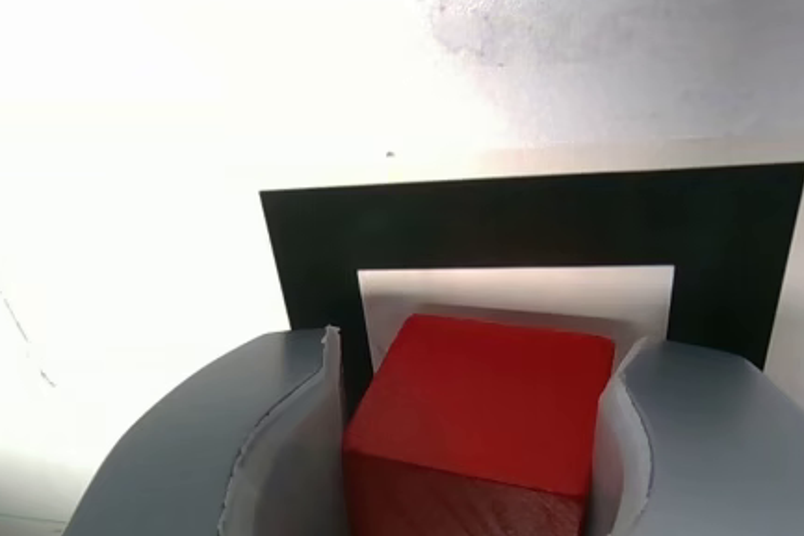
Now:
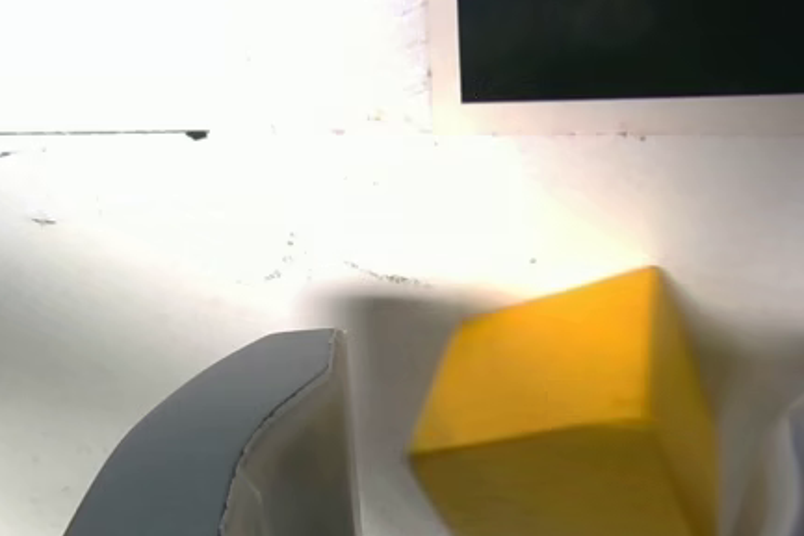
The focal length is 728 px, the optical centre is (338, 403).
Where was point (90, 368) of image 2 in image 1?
out of view
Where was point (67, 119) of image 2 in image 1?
hidden
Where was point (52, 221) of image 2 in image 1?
out of view
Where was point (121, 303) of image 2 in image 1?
out of view
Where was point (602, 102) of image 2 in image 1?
out of view
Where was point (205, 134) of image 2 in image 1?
out of view
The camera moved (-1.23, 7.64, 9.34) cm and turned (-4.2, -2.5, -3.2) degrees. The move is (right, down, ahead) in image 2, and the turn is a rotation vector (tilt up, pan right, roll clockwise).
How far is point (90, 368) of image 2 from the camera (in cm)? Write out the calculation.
Same point in image 1: out of view, so can't triangulate
Depth ≈ 20.1 cm
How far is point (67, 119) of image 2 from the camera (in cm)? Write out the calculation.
Same point in image 1: hidden, so can't triangulate
Depth ≈ 14.9 cm
